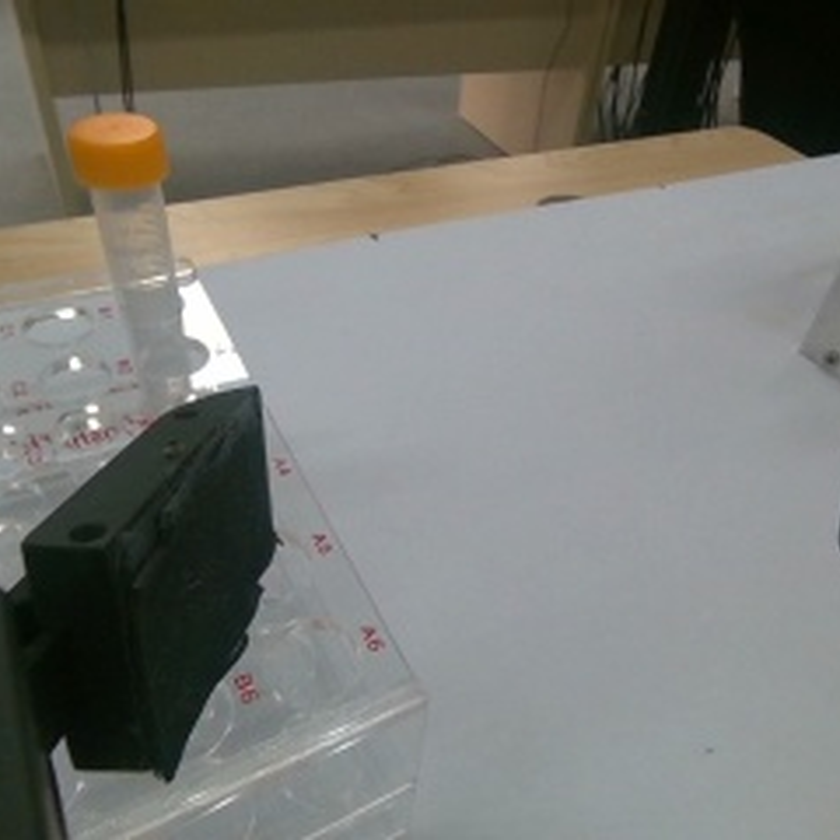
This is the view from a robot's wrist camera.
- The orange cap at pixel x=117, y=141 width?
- 2.1 cm
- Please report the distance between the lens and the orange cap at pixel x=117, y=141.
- 17.0 cm
